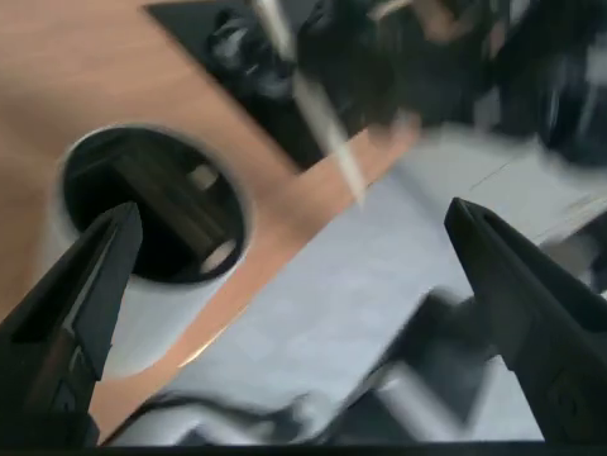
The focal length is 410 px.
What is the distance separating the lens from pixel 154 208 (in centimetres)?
28.7

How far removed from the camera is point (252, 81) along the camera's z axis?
77.7 cm

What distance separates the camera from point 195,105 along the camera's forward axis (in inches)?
25.54

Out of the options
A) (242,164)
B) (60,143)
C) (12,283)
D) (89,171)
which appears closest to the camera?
(89,171)

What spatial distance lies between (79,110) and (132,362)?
13.47 inches

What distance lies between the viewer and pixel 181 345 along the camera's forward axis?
42.7cm

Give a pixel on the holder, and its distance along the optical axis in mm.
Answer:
[135, 336], 295 mm

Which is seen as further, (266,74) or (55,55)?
(266,74)

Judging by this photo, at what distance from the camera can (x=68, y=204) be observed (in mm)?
246

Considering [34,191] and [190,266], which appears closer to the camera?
[190,266]

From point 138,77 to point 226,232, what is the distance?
0.411m

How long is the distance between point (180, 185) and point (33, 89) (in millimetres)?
326

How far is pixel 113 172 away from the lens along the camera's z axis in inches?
11.02

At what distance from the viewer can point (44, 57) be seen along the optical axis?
0.516 m

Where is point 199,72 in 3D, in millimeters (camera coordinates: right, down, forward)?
(-180, -267, 697)

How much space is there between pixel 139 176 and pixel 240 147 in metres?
0.385

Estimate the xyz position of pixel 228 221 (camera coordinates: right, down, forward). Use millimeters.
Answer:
(-60, -6, 323)

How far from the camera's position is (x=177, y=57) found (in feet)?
2.236
